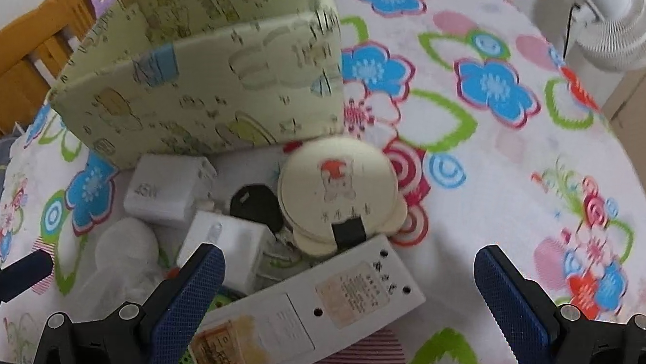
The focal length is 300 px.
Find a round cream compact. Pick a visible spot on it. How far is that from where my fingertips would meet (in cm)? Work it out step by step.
Where the fingertips would meet: at (351, 244), depth ~ 12.9 cm
Round cream compact: at (339, 191), depth ~ 18.0 cm
Ahead = object depth - fingertip depth = 18.0 - 12.9 = 5.1 cm
Right of the fingertips ~ -0.7 cm
Down from the fingertips ~ -1.9 cm
Total distance = sqrt(ahead**2 + right**2 + down**2) = sqrt(5.1**2 + (-0.7)**2 + (-1.9)**2) = 5.5 cm
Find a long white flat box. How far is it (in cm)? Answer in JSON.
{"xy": [312, 315], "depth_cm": 12.8}
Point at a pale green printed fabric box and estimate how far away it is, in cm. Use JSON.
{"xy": [214, 81], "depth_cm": 14.4}
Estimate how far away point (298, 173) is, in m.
0.19
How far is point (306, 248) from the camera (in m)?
0.16
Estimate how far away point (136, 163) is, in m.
0.20
